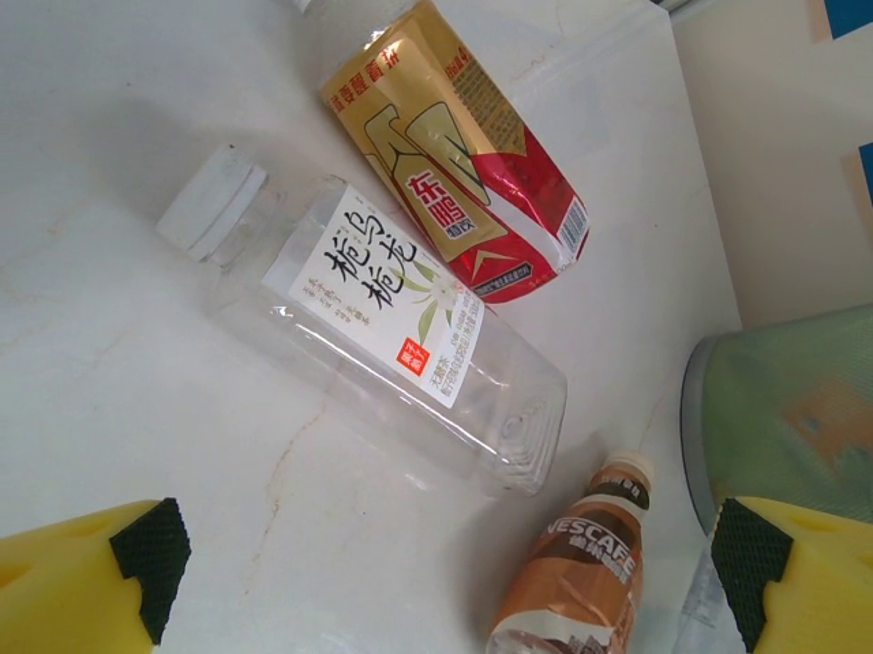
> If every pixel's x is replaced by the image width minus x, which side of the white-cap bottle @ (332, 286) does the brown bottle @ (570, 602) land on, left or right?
left
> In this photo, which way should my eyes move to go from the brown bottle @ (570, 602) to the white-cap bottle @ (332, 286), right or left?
left
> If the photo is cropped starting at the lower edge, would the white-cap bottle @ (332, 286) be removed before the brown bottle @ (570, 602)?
no
